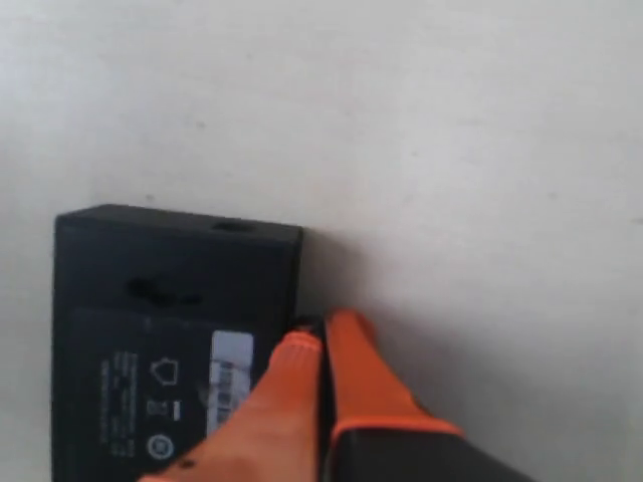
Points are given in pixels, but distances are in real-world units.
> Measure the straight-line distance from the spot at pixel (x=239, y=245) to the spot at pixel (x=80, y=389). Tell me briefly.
Looks like 2.0 in.
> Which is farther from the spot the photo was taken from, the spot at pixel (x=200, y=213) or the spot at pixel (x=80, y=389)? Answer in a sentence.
The spot at pixel (x=200, y=213) lies farther out.
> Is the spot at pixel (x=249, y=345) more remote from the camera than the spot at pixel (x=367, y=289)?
no
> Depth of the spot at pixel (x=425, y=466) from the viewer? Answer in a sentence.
Its depth is about 2.4 in.
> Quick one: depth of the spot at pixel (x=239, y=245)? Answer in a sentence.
The depth is 4.3 in.
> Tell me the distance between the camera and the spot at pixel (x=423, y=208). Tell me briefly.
5.2 in, roughly.
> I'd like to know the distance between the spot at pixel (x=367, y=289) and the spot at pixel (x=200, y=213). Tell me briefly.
Close to 2.0 in.
